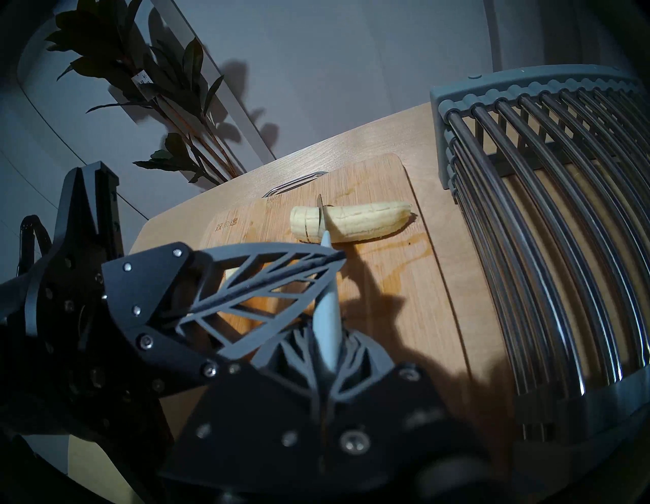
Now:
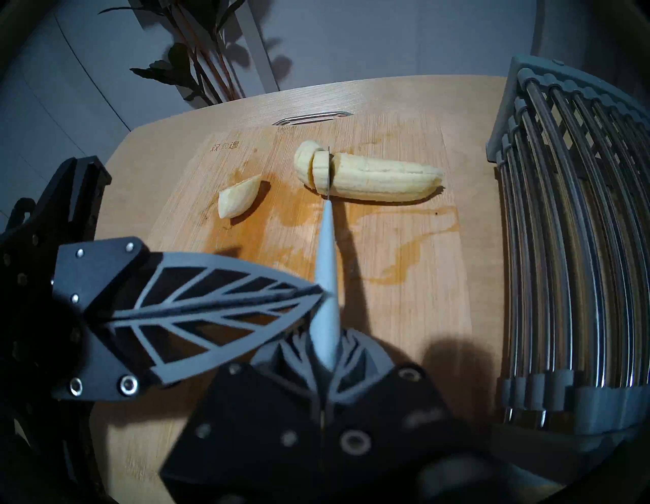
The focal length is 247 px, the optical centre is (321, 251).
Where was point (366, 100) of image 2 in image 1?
[338, 155]
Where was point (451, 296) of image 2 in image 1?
[435, 316]
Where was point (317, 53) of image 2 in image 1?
[298, 114]
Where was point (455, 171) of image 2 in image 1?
[424, 199]
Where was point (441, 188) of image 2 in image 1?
[414, 216]
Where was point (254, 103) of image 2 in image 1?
[247, 180]
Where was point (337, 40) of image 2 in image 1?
[313, 97]
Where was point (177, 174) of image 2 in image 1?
hidden
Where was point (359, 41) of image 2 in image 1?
[332, 92]
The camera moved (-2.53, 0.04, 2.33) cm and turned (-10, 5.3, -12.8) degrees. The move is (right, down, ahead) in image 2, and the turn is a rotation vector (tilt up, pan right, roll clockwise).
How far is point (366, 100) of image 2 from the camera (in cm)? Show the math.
Same point in image 1: (338, 155)
Lens distortion: too large to triangulate
Depth by eye ~ 27.6 cm
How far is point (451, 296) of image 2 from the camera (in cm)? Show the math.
Same point in image 1: (435, 316)
Lens distortion: small
Without the rotation = (435, 316) rotated by (10, -5.3, 12.8) degrees = (394, 290)
Shift in x = 394 - 451 = -57 px
Pixels from centre = 394 - 321 = 73 px
Depth = (focal length * move right - pixels from centre * move ahead) / shift = (247 * (-2.53) - 73 * 2.33) / (-57) = (-624.91 - 170.09) / (-57) = -795 / (-57) = 13.9 cm
